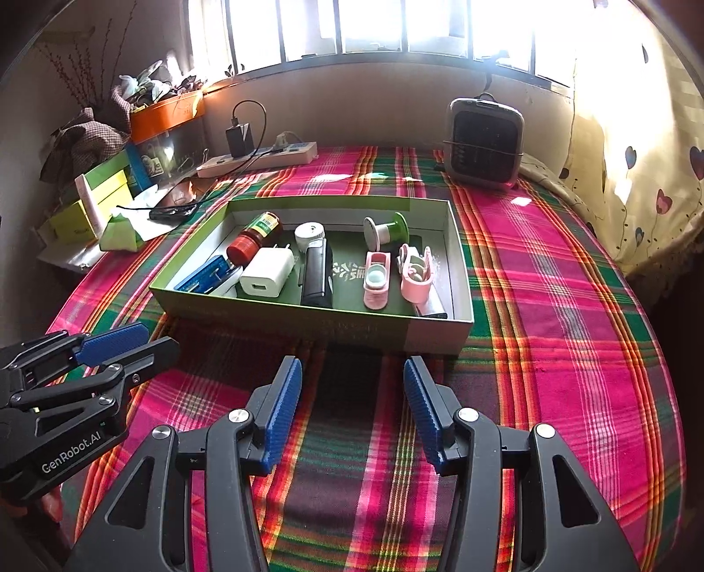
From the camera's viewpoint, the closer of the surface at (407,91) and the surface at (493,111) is the surface at (493,111).
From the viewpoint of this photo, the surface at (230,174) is 46.0 cm away.
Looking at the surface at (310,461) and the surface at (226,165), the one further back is the surface at (226,165).
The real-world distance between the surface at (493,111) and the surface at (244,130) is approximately 44.4 cm.
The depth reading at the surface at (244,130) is 43.6 cm.
